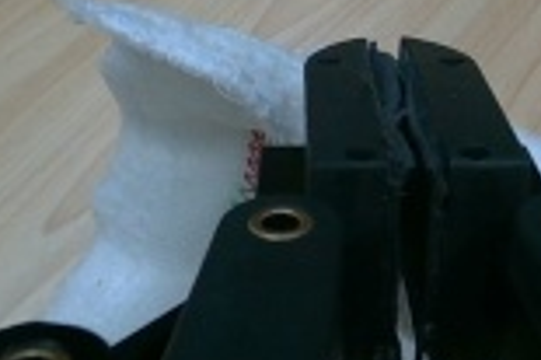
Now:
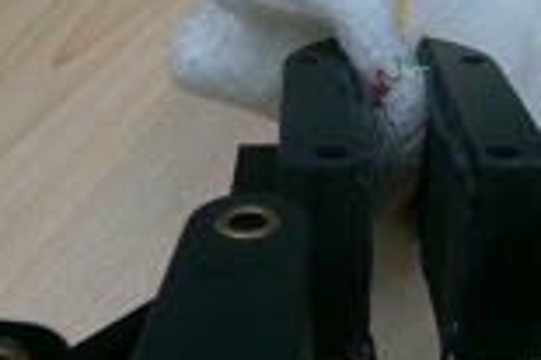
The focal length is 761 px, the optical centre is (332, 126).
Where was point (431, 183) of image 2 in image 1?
on the gripper
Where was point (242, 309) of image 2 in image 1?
on the gripper
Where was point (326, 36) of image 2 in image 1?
moved
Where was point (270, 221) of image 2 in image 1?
on the gripper
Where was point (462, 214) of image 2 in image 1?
on the gripper
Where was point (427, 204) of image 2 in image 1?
on the gripper
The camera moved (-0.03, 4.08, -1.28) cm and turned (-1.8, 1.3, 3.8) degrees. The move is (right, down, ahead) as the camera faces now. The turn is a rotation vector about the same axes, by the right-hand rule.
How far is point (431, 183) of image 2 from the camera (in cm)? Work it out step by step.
In image 1: it moves with the camera, so can't triangulate
Estimated depth ≈ 9.5 cm
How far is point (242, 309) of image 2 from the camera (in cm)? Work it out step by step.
In image 1: it moves with the camera, so can't triangulate
Estimated depth ≈ 6.2 cm
